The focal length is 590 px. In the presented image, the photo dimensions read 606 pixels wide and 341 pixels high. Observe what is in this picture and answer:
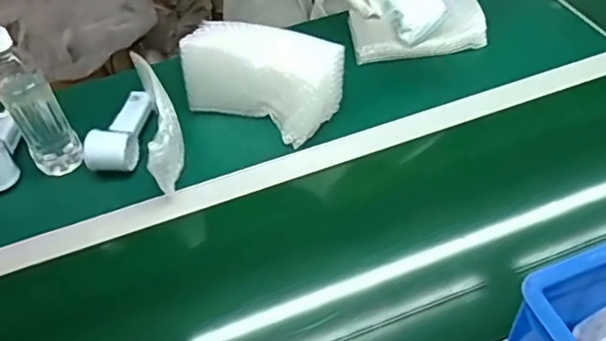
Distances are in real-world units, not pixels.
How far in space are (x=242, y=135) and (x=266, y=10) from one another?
0.843 feet

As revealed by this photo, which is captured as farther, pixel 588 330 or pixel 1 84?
pixel 1 84

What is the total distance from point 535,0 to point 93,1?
112.7cm

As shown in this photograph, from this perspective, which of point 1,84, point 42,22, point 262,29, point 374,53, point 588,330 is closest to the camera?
point 588,330

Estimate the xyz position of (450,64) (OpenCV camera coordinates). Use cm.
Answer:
(25.3, -18.3, 100.7)

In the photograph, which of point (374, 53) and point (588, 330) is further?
point (374, 53)

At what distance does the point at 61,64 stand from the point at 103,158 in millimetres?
862

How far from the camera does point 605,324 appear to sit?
1.798ft

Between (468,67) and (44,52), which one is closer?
(468,67)

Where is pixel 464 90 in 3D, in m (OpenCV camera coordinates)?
(0.285, -0.141, 1.032)

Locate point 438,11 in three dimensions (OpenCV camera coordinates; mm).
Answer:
(185, -218, 801)

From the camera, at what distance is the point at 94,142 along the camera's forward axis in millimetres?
793

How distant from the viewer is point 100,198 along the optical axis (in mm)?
791

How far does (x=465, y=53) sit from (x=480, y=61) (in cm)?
3.4

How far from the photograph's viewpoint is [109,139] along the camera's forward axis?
793 millimetres

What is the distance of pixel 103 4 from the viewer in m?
1.57

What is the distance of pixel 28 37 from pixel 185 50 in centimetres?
101.1

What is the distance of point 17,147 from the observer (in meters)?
0.82

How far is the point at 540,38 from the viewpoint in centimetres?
100.6

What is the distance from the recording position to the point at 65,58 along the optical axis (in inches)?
60.39

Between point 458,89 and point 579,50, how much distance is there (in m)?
0.21

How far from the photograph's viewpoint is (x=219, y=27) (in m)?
0.83

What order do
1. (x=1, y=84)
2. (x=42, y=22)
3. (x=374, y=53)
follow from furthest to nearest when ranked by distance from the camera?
(x=42, y=22) > (x=374, y=53) > (x=1, y=84)
